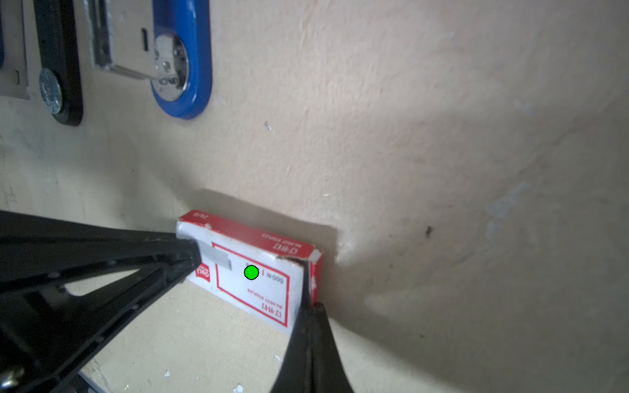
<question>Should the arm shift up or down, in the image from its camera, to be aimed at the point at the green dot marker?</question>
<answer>up</answer>
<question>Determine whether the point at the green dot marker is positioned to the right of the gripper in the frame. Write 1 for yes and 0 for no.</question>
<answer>0</answer>
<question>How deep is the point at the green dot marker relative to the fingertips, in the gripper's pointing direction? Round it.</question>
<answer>1 cm</answer>
